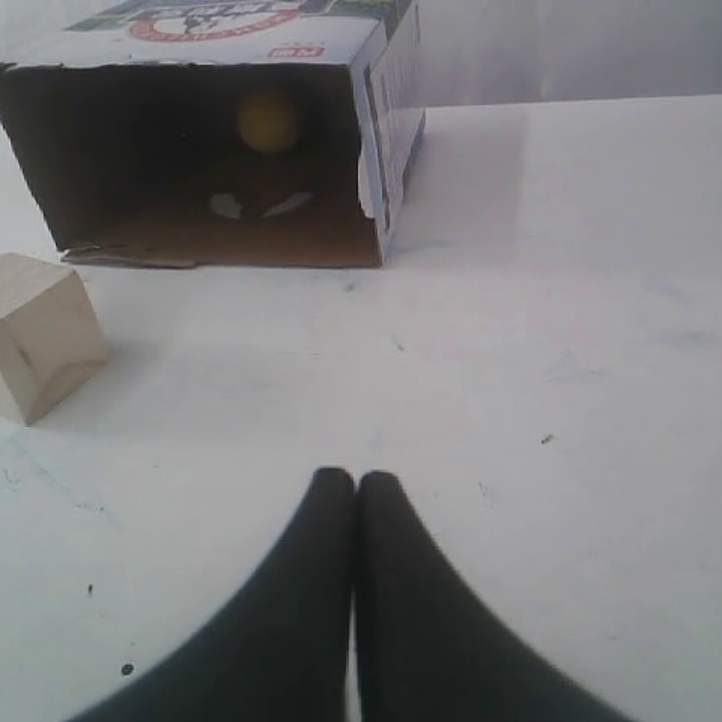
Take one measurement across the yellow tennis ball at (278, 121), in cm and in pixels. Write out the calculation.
True size ≈ 5.5 cm
Edge pixels: (238, 121), (303, 121)
Apparent size = 303 − 238 = 65 px
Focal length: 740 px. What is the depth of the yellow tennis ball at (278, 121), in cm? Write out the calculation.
Depth = focal length × true size / apparent size = 740 × 5.5 / 65 = 62.6 cm
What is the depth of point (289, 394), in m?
0.39
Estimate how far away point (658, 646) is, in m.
0.26
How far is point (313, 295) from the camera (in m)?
0.46
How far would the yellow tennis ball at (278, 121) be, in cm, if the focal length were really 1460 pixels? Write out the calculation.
Depth = focal length × true size / apparent size = 1460 × 5.5 / 65 = 123.5 cm
